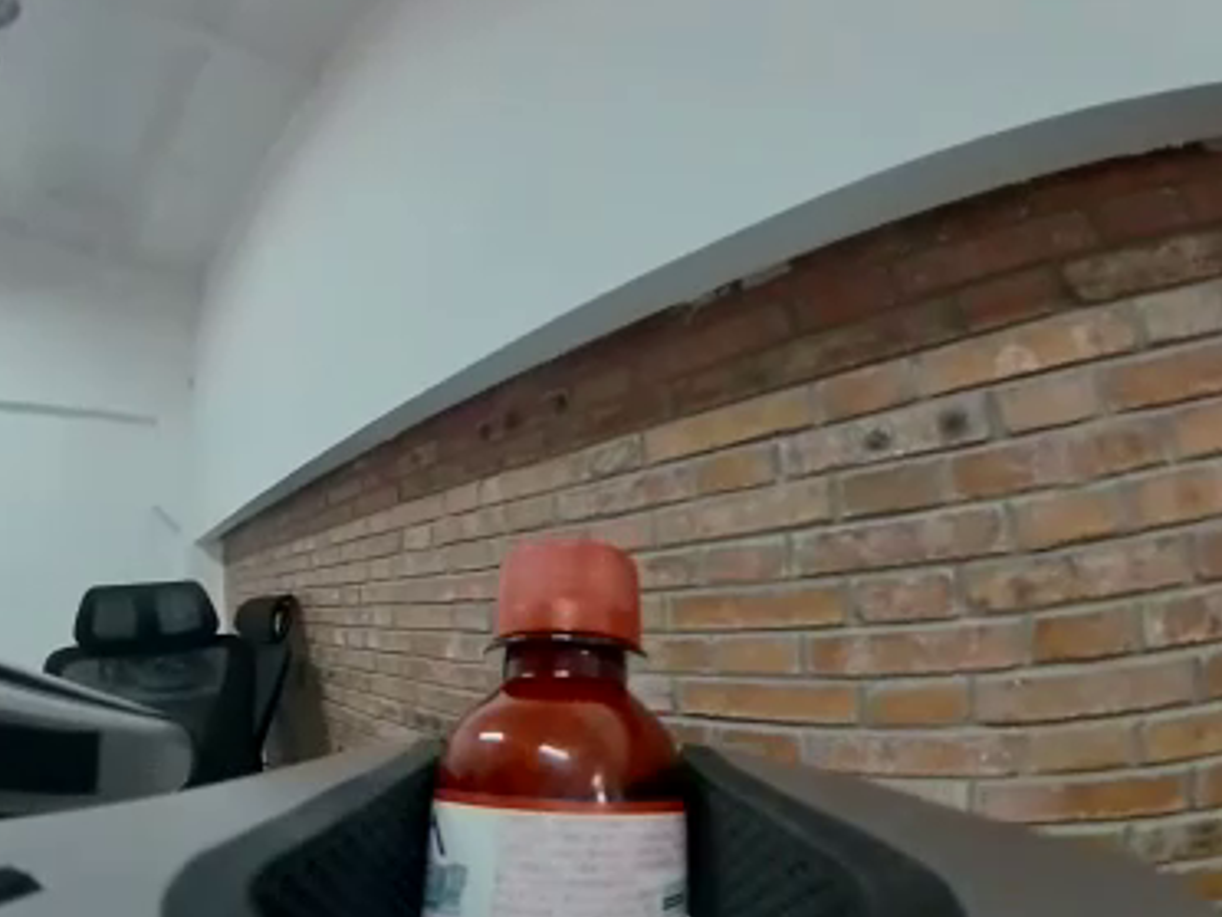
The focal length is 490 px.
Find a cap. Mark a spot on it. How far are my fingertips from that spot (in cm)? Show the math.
Where the fingertips would meet: pixel (534, 741), depth ~ 10.7 cm
Cap: pixel (556, 586), depth ~ 9.4 cm
Ahead = object depth - fingertip depth = 9.4 - 10.7 = -1.3 cm
Right of the fingertips ~ 0.5 cm
Down from the fingertips ~ -3.8 cm
Total distance = sqrt(ahead**2 + right**2 + down**2) = sqrt((-1.3)**2 + 0.5**2 + (-3.8)**2) = 4.0 cm
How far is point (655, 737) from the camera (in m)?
0.08
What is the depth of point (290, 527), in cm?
164.2
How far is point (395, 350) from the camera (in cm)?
89.5
